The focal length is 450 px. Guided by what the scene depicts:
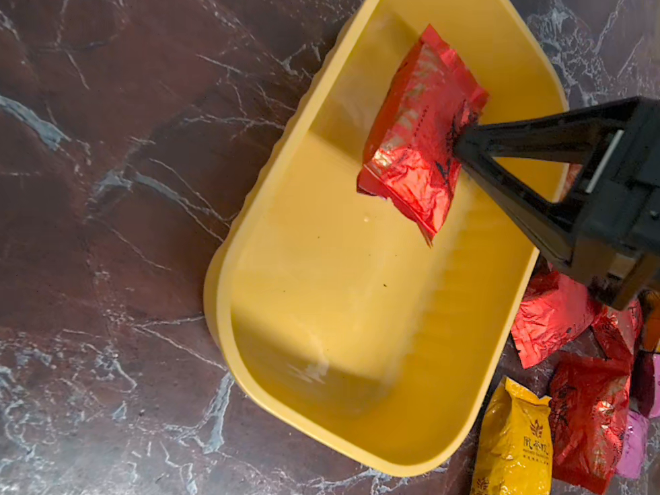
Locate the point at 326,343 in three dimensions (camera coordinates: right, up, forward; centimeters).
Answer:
(-0.2, -5.5, 27.0)

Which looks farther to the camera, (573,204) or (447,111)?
(447,111)

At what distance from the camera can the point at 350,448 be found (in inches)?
7.96

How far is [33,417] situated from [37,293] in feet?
0.170

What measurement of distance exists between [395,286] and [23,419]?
0.213 m

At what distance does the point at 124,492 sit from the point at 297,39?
0.247 meters

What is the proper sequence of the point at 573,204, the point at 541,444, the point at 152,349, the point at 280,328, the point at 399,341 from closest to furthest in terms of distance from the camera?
1. the point at 573,204
2. the point at 152,349
3. the point at 280,328
4. the point at 399,341
5. the point at 541,444

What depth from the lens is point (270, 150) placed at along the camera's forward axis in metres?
0.259

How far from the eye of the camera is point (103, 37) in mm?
217

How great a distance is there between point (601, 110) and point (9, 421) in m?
0.285

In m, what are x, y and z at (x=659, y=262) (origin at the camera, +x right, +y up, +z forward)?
(0.112, -0.005, 0.157)

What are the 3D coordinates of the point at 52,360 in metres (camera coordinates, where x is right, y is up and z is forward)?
(-0.126, -0.048, 0.198)

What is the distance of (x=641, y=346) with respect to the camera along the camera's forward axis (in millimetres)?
434

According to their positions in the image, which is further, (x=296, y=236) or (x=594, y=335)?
(x=594, y=335)

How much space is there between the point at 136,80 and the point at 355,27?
10.7 centimetres

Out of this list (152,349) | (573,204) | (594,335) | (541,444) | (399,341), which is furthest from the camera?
(594,335)

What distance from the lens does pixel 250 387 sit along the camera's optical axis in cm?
17.8

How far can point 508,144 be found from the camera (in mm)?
232

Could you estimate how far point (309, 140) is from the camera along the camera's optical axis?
26.9 cm

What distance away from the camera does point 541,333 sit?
0.357 meters

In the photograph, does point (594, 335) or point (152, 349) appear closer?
point (152, 349)

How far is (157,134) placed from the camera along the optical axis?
0.228 metres

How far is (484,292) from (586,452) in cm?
16.6
